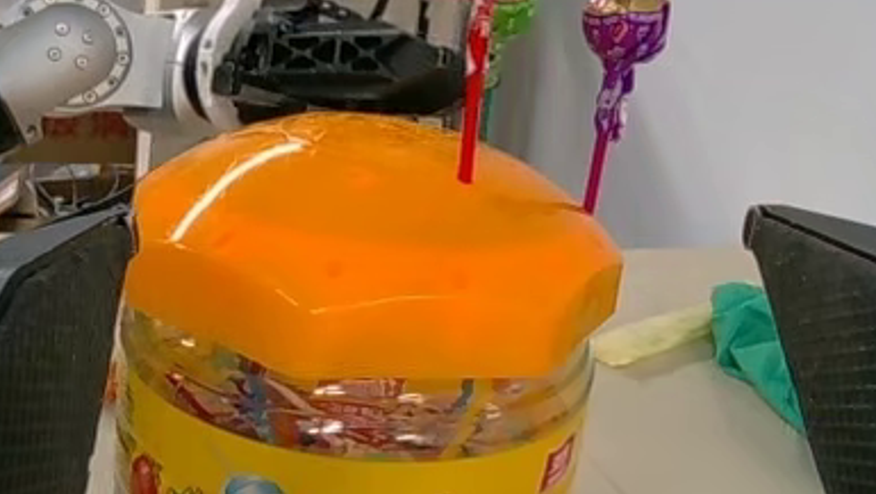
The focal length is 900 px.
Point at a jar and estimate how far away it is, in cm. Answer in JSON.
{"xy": [358, 374], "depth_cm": 22.1}
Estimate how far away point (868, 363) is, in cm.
7.8
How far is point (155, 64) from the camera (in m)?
0.427
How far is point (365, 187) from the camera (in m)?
0.245
